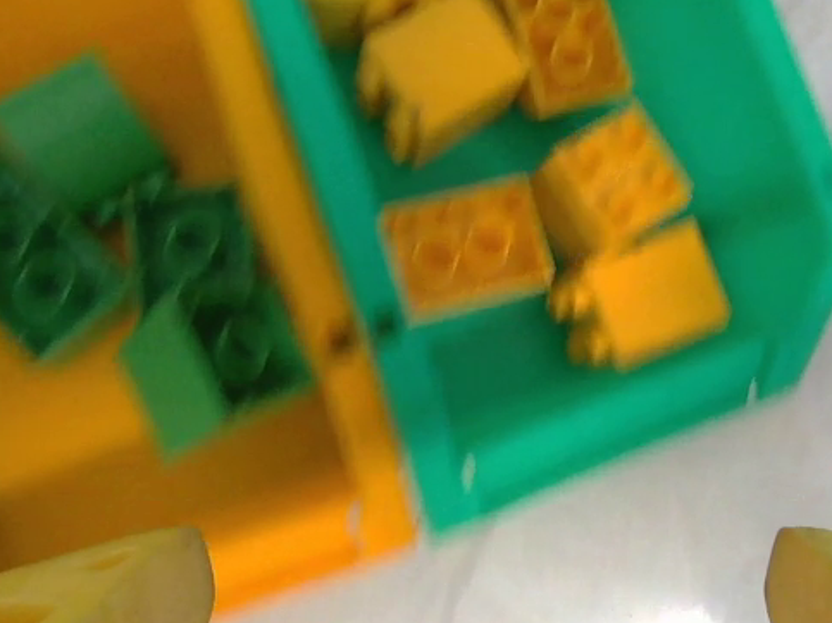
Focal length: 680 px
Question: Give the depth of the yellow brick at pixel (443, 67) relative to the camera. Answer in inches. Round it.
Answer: 8 inches.

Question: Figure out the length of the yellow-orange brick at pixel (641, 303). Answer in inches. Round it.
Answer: 2 inches.

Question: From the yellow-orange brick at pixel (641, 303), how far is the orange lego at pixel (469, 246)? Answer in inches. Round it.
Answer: 2 inches.

